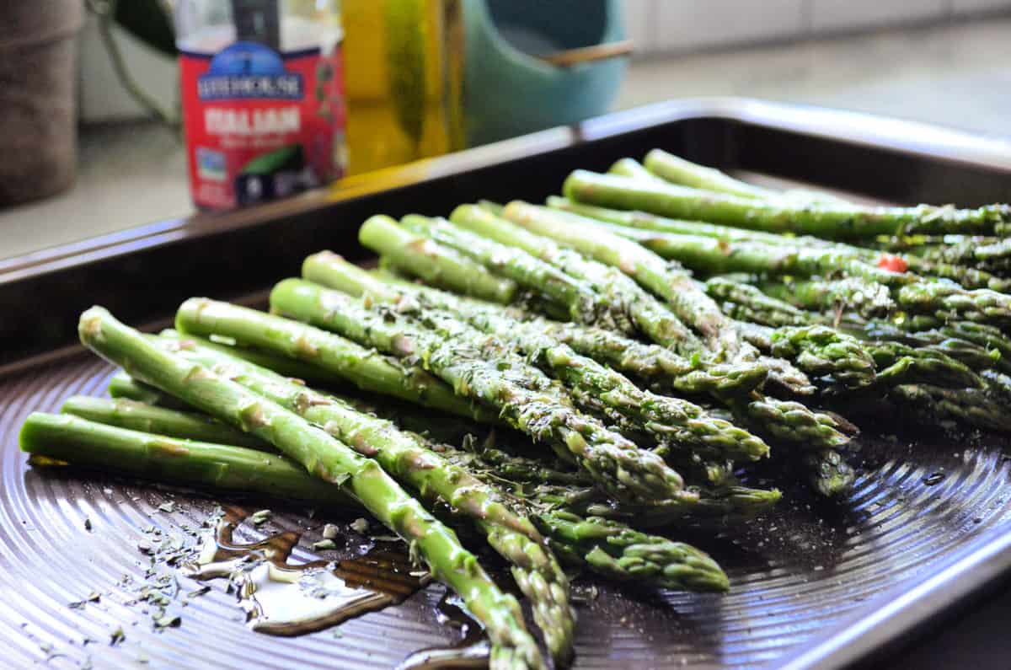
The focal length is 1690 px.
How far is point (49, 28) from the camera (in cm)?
54.8
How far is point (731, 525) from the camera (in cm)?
38.6
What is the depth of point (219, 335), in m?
0.45
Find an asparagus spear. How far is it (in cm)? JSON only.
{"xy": [309, 488], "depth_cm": 39.7}
